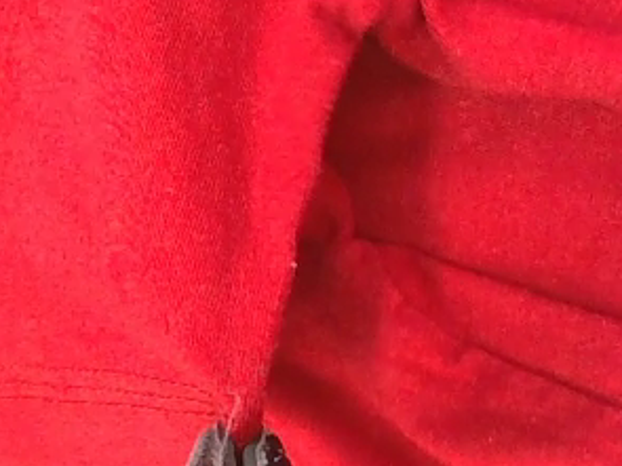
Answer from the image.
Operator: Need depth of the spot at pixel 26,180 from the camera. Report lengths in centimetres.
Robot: Roughly 18.0cm.
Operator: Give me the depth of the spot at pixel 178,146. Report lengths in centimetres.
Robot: Around 16.5cm.
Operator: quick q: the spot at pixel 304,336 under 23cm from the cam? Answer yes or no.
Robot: yes
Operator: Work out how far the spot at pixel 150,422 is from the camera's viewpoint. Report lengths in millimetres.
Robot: The camera is 165mm from the spot at pixel 150,422.
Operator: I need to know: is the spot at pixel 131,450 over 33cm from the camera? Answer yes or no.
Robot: no
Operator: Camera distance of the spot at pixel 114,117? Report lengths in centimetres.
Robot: It's roughly 16.9cm from the lens.
